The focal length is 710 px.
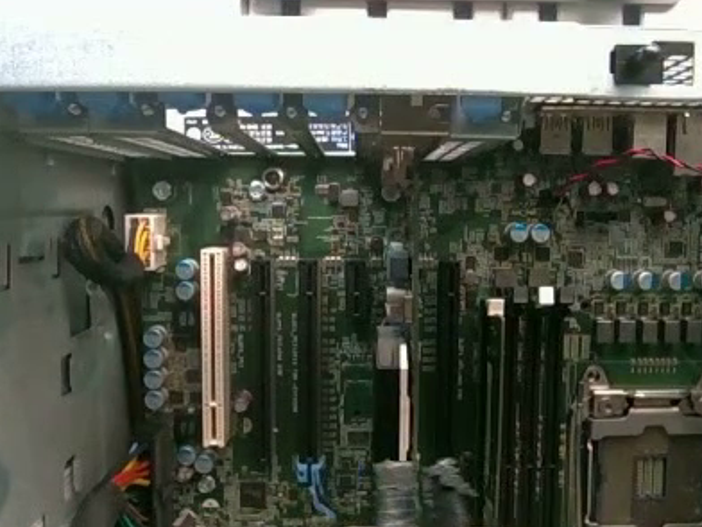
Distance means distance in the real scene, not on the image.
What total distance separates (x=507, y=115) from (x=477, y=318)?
13.3 cm

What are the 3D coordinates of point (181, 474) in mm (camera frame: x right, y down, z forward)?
(-74, 92, 312)

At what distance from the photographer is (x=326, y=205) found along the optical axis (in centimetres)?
31.3

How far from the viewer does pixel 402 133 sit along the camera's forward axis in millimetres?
198

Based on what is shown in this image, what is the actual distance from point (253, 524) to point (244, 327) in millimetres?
91

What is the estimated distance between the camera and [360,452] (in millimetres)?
320

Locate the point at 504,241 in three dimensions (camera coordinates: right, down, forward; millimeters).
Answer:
(68, -10, 312)

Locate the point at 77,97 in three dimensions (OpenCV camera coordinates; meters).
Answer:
(-0.075, -0.046, 0.198)

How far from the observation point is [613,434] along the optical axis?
1.023 feet

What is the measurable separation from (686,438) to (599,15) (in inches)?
7.88

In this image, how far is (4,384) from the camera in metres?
0.21

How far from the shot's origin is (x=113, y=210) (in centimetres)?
30.4

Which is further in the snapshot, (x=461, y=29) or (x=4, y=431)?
(x=4, y=431)

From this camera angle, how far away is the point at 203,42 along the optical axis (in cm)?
16.0

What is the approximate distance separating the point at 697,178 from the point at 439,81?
0.20 meters

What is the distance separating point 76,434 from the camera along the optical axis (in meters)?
0.27

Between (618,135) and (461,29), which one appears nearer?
(461,29)

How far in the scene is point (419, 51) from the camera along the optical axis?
16.0 cm

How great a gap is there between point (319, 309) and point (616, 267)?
13.5 cm

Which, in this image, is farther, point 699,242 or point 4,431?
point 699,242

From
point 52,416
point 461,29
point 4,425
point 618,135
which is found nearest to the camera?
point 461,29

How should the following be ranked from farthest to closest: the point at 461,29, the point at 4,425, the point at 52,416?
the point at 52,416, the point at 4,425, the point at 461,29

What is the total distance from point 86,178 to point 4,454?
108 mm
